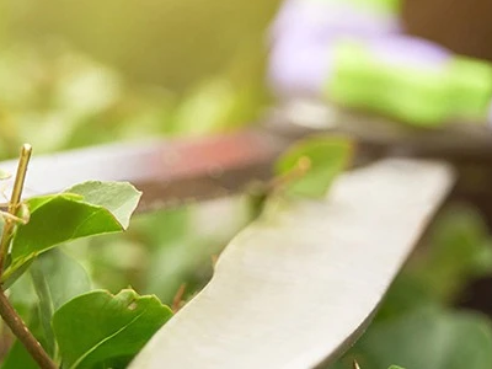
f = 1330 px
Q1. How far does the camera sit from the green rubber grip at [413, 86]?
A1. 424 millimeters

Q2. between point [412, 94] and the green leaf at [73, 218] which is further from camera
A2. point [412, 94]

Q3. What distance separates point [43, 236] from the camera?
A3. 249 millimeters

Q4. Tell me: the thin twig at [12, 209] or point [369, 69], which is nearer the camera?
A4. the thin twig at [12, 209]

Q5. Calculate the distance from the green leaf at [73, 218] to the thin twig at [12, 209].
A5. 11 millimeters

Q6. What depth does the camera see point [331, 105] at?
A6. 446 millimeters

